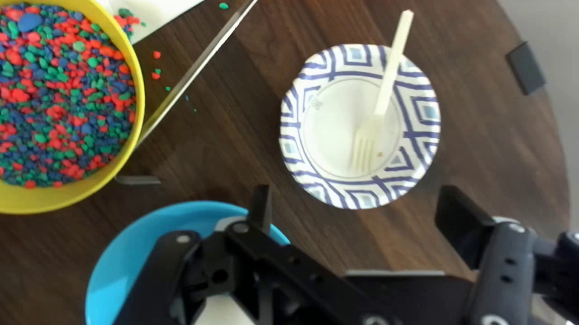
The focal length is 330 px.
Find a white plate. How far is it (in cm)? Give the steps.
Location: (330, 97)
Edges: (281, 122), (440, 131)
Size in pixels = sqrt((440 - 281)^2 + (131 - 122)^2) = 159 px
Physical size: about 15.2 cm
Distance from the camera = focal length * physical size / size in pixels = 330 * 15.2 / 159 = 31.5 cm
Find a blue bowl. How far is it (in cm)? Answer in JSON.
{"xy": [196, 215], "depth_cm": 28.8}
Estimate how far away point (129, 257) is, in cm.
28.4
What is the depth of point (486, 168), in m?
0.36
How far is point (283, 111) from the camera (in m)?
0.31
